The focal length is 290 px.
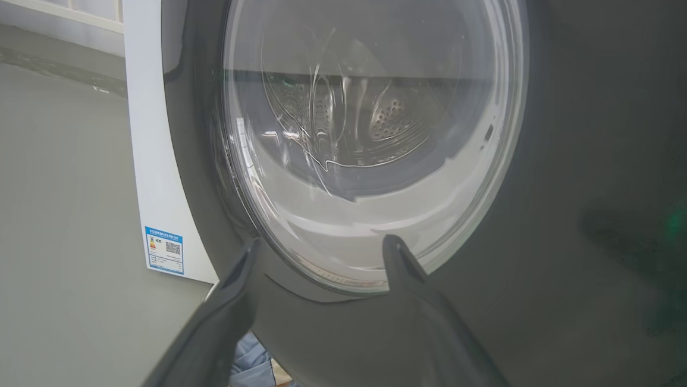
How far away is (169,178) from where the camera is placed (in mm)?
428

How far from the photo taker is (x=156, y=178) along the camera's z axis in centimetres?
42.9

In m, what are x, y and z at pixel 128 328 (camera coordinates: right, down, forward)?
(-0.358, 0.225, 0.470)

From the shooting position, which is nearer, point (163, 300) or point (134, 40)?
point (134, 40)

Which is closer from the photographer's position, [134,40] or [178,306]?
[134,40]

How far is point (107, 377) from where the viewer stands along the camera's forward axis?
409 mm

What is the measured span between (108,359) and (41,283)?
0.648ft

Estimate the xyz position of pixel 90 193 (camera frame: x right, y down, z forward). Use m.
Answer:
(-0.598, -0.001, 0.662)

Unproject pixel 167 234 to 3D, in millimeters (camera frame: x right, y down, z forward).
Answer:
(-301, 70, 491)

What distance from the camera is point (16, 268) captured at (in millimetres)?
477

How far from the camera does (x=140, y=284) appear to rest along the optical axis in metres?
0.535

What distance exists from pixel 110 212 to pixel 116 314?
0.864ft

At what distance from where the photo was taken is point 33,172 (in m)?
0.651

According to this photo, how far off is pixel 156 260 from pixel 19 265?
0.241m

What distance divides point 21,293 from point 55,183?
31.4 cm

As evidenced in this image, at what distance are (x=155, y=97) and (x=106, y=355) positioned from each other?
0.399m

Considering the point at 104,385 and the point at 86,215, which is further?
the point at 86,215

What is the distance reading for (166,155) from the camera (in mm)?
406

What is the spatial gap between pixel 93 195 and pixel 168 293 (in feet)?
1.107

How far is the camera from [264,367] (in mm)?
415

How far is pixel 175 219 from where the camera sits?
0.472 meters
